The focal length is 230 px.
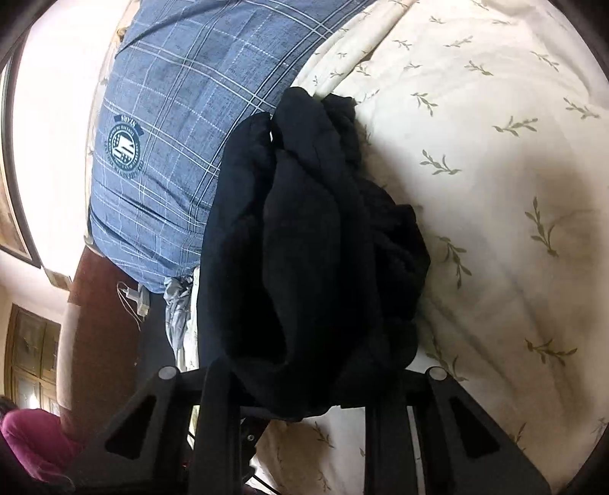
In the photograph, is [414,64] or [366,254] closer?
[366,254]

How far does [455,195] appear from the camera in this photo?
0.105 metres

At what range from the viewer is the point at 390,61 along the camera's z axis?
15.7cm

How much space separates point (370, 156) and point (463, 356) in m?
0.147

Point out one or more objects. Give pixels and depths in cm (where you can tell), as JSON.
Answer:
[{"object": "round crest", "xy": [124, 147], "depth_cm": 41.6}, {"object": "garment", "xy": [316, 236]}]

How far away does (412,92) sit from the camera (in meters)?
0.133

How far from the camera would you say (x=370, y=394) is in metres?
0.066

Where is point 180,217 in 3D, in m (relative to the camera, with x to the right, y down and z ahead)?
(-0.308, -0.086, 0.535)

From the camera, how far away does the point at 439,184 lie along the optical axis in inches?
4.45

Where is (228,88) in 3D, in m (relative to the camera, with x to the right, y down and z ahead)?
(-0.135, -0.300, 0.338)

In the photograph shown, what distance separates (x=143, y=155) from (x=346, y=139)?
0.507 metres

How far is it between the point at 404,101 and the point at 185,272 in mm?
713

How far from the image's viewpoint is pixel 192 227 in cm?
55.5

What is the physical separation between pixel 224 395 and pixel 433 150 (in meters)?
0.160

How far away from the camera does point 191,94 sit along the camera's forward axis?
0.348 meters

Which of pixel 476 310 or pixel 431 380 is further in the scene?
pixel 476 310

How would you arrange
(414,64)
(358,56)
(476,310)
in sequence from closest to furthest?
(476,310), (414,64), (358,56)

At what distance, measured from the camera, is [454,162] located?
10.6 cm
